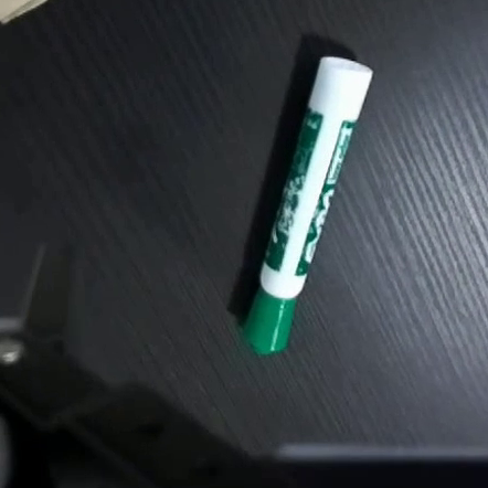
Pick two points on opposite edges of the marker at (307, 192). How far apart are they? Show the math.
Actual span ≈ 12.0 cm
Endpoints: (259, 355), (348, 59)
Span in pixels = √((348 - 259)² + (355 - 59)²) = 309 px
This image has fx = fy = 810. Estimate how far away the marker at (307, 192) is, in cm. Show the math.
Distance = focal length · actual span / span in pixels = 810 · 12.0 / 309 = 31.5 cm
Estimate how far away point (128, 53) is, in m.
0.288
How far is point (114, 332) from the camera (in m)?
0.332
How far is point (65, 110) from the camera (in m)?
0.296
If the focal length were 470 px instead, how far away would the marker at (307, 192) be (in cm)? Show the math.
Distance = focal length · actual span / span in pixels = 470 · 12.0 / 309 = 18.3 cm
